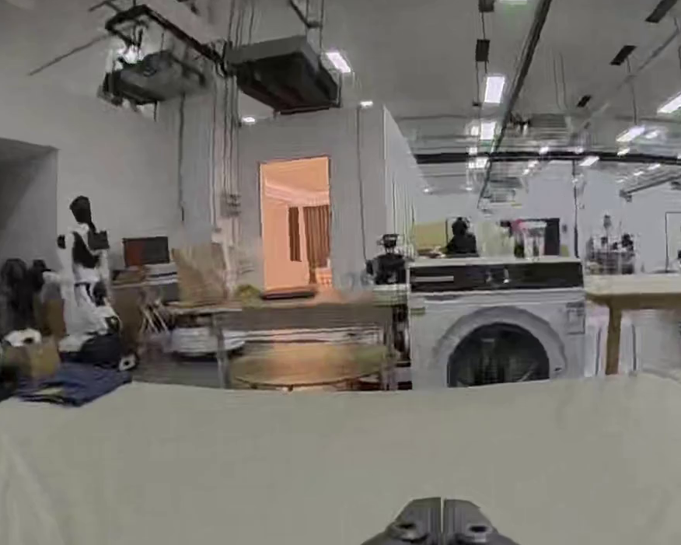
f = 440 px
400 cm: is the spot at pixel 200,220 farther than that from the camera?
yes
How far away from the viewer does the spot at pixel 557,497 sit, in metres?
0.447 m
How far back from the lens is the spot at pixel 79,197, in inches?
140.6 in
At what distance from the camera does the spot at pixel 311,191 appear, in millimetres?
7299 mm
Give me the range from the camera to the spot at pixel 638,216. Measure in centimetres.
623.1 cm
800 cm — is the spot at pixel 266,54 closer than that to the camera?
yes
